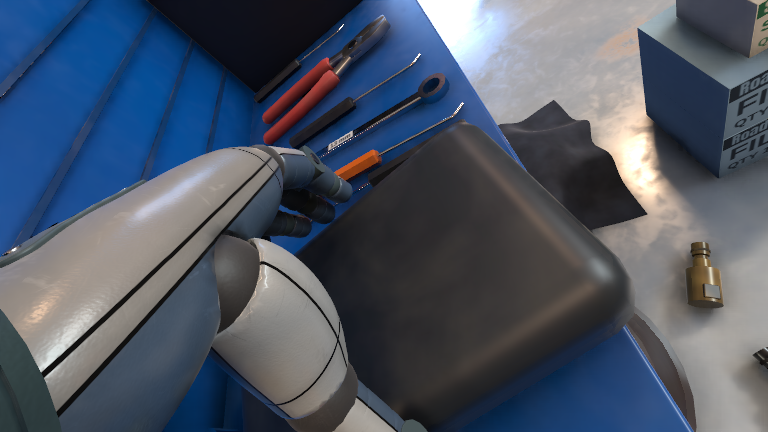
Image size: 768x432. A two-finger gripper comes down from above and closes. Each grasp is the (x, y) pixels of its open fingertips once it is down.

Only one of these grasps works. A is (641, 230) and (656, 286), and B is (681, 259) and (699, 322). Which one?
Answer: B

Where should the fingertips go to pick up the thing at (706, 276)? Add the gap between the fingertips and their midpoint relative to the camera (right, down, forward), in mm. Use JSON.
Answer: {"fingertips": [[673, 288], [734, 291]], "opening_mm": 51, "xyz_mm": [354, 82, 405]}

